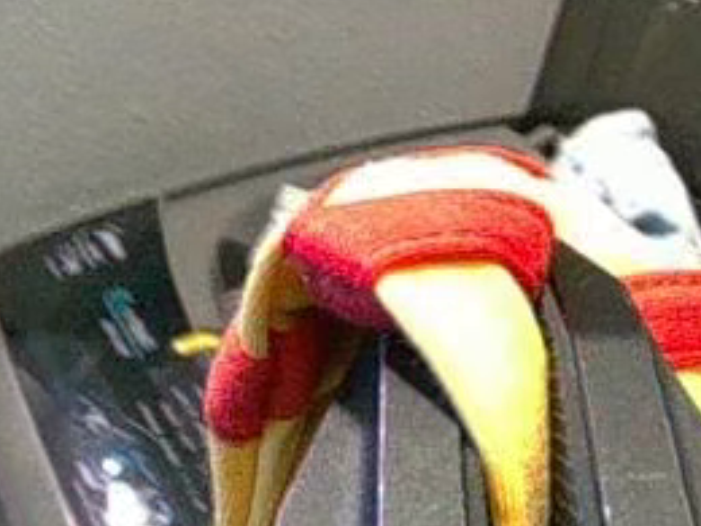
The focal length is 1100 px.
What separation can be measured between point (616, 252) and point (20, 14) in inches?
24.57

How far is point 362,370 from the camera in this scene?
0.085 metres

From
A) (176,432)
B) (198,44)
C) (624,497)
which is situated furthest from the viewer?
(198,44)

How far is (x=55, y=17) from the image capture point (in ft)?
2.228

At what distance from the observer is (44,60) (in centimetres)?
69.0

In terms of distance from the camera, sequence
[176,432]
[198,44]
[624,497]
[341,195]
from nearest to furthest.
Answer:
[624,497], [341,195], [176,432], [198,44]

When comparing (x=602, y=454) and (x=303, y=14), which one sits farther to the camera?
(x=303, y=14)

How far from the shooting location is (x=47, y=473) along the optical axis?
0.484 meters

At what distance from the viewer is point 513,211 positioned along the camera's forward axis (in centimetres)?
9.5

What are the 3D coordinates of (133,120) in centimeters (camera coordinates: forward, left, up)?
(73.8, 14.6, 9.7)

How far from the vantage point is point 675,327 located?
107mm

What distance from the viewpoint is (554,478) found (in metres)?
0.080

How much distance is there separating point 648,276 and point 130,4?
63.7 centimetres

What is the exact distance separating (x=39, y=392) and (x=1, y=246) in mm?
91

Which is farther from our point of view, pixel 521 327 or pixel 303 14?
pixel 303 14

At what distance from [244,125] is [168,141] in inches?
2.20

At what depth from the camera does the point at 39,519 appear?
0.475m

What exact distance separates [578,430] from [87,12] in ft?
2.166

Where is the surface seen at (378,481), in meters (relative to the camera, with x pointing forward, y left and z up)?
(0.076, -0.002, -0.014)

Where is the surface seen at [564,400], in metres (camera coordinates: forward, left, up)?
(0.080, -0.015, -0.010)

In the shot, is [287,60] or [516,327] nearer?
[516,327]

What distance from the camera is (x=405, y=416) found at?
3.14 inches
